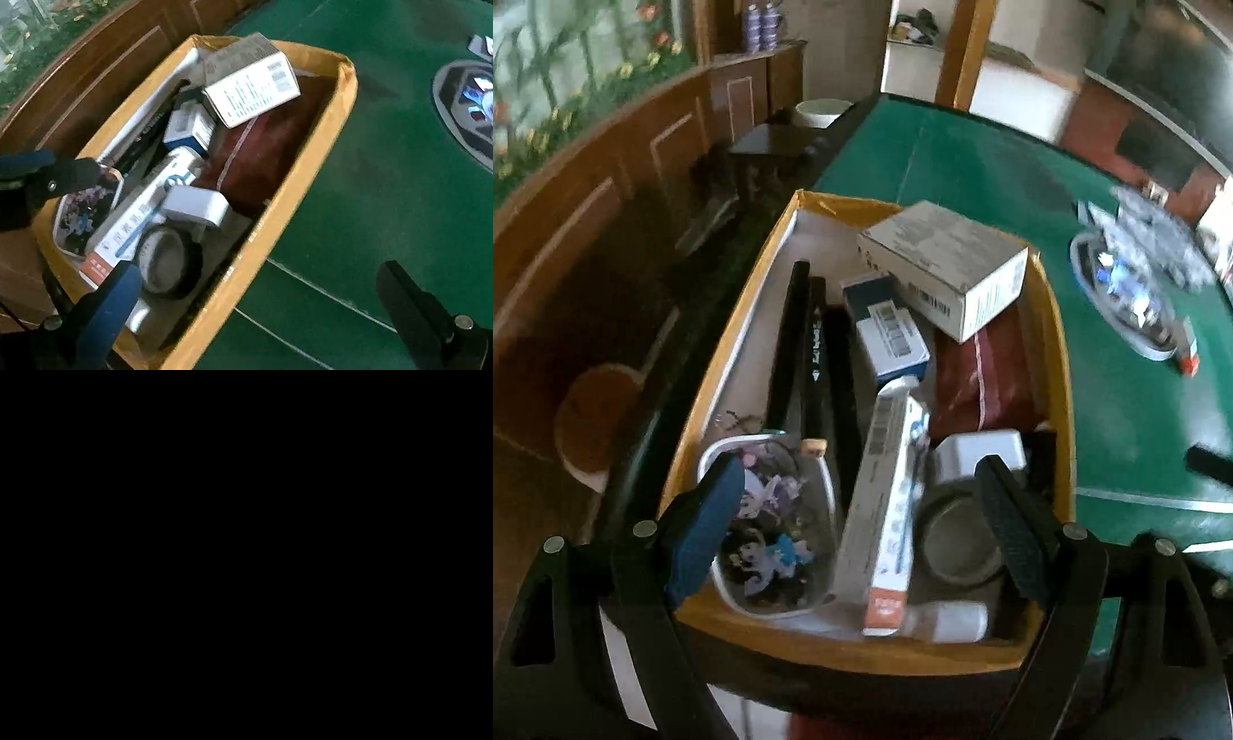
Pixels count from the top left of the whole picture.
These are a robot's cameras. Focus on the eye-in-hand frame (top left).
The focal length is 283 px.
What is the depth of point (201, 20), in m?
1.008
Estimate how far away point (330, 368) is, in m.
0.163
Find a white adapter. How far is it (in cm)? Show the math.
Location: (198, 209)
Edge pixels: (192, 222), (199, 187)
Span in pixels = sqrt((199 - 192)**2 + (222 - 187)**2) = 36 px
Physical span ~ 2.6 cm
Distance = focal length * physical span / span in pixels = 283 * 2.6 / 36 = 20.4 cm
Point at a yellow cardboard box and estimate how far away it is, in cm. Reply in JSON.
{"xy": [307, 163], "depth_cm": 22.1}
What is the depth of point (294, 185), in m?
0.214
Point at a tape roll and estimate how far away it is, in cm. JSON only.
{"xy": [166, 259], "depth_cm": 21.0}
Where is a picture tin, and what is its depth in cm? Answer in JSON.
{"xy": [88, 209], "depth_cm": 25.2}
